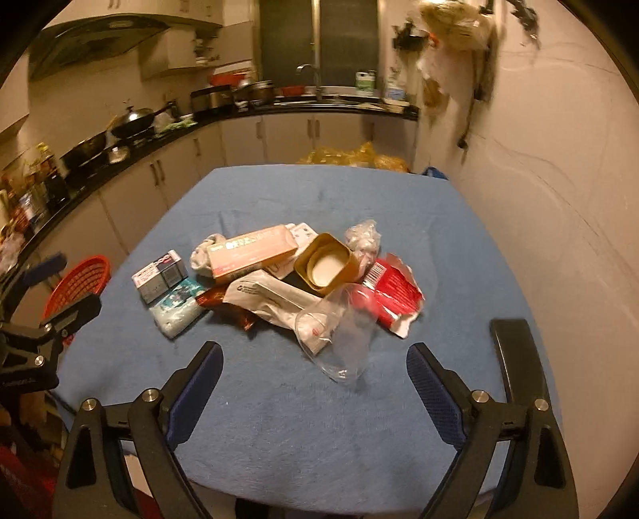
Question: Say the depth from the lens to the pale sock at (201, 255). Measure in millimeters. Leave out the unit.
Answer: 311

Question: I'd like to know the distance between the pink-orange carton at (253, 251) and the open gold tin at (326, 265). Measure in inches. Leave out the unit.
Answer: 4

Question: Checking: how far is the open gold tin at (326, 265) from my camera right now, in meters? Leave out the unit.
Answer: 0.32

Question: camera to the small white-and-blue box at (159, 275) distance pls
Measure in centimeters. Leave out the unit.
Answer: 29

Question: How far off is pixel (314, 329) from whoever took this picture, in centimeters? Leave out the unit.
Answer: 25

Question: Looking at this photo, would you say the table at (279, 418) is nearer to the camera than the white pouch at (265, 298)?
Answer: yes

